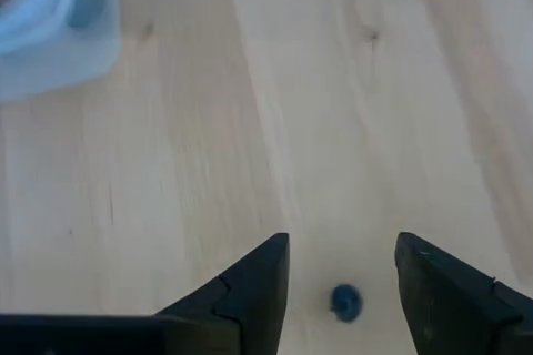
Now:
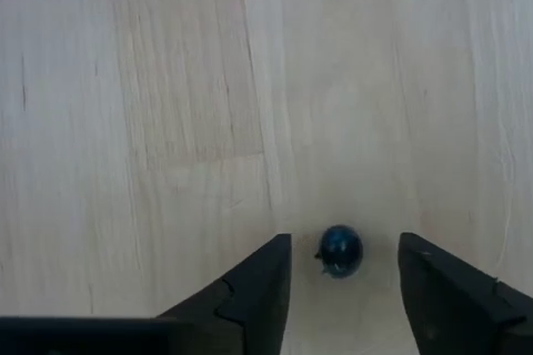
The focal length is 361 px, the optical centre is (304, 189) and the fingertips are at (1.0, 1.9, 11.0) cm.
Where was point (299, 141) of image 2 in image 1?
[307, 222]
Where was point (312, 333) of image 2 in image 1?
out of view
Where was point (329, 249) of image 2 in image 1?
[336, 301]
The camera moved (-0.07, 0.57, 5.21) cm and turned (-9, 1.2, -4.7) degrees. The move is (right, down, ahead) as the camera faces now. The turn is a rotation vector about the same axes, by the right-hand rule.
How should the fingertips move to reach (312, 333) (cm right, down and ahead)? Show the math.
Match in image 1: out of view, so can't triangulate
Depth ~ 11.8 cm
Right of the camera = (x - centre x) * depth / focal length = (312 - 304) * 11.8 / 361 = 0.3 cm
Down from the camera = (y - centre y) * depth / focal length = (333 - 189) * 11.8 / 361 = 4.7 cm
Offset = (right, down, depth) - fingertips = (0.3, 4.7, 11.8) - (1.0, 1.9, 11.0) = (-0.7, 2.8, 0.8) cm
If I closed now, would that point be between the fingertips? no
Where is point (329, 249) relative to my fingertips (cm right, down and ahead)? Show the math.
Match in image 1: (336, 301)
Lens distortion: small
Corrected for the turn = (336, 301) rotated by (9, -1.2, 4.7) degrees = (321, 243)
Disparity in x = 321 - 329 = -8 px, too small to triangulate
Depth ~ 11.2 cm
Right of the camera = (x - centre x) * depth / focal length = (329 - 304) * 11.2 / 361 = 0.8 cm
Down from the camera = (y - centre y) * depth / focal length = (249 - 189) * 11.2 / 361 = 1.9 cm
Offset = (right, down, depth) - fingertips = (0.8, 1.9, 11.2) - (1.0, 1.9, 11.0) = (-0.2, 0.0, 0.2) cm
If I closed now, would that point be between the fingertips? yes
